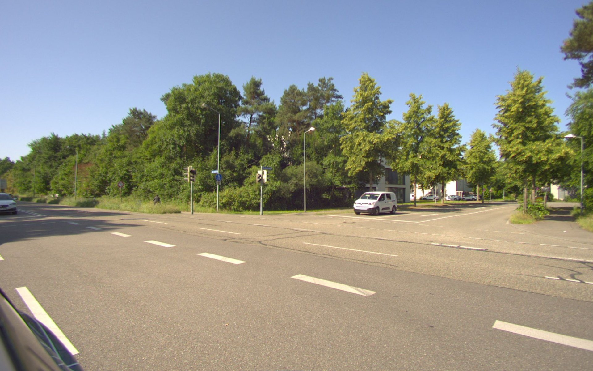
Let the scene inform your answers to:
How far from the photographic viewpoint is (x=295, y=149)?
43677 mm

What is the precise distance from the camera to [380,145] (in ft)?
92.1

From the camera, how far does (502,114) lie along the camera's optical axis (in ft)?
78.7

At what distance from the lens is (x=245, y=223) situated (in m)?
16.3

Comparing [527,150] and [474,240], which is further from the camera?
[527,150]

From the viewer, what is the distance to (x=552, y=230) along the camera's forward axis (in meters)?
15.4

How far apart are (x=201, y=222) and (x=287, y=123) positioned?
96.2ft

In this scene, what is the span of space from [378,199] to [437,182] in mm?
29848

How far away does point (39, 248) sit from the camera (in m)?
8.22

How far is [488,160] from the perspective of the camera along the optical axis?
52.8 metres

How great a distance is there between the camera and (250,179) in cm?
3062

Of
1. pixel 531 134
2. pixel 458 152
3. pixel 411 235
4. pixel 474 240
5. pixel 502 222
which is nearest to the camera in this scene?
pixel 474 240

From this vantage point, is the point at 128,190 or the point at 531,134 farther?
the point at 128,190

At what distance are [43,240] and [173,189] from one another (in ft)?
81.5

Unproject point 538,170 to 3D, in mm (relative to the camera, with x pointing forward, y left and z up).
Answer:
(22072, -17646, 942)

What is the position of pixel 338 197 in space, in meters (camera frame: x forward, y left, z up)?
(36.18, -5.49, -1.48)

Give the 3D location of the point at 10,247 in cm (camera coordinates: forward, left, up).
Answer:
(842, 768, -167)

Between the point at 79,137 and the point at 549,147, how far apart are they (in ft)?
307

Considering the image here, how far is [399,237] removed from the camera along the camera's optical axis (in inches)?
447

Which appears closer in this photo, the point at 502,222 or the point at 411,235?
the point at 411,235

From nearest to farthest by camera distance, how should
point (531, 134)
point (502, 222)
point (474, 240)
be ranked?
point (474, 240) → point (502, 222) → point (531, 134)

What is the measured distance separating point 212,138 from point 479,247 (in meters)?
31.2

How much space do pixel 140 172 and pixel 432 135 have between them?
35705mm
